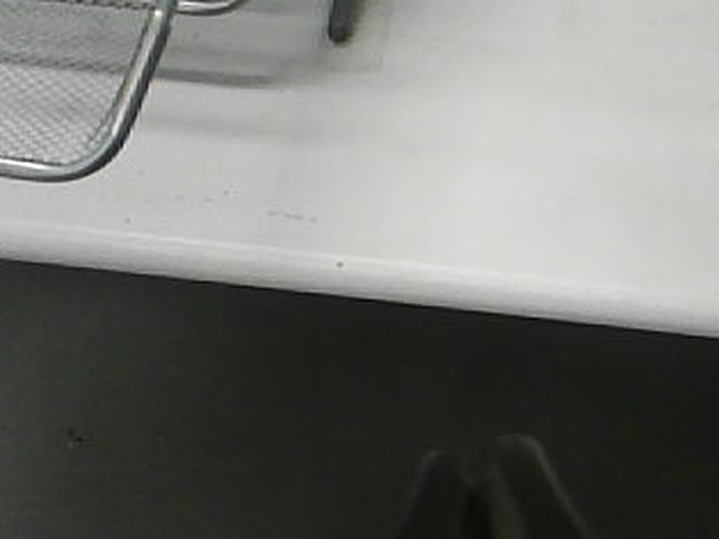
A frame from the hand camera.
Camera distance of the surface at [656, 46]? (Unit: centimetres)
Approx. 48.2 cm.
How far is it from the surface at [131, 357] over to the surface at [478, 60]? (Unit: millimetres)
Approx. 880 mm.
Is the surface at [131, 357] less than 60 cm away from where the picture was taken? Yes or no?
No.
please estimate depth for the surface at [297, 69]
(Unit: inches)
Approx. 19.5 in.
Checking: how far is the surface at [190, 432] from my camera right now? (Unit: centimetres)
Approx. 124.9 cm.
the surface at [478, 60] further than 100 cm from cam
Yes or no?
No.
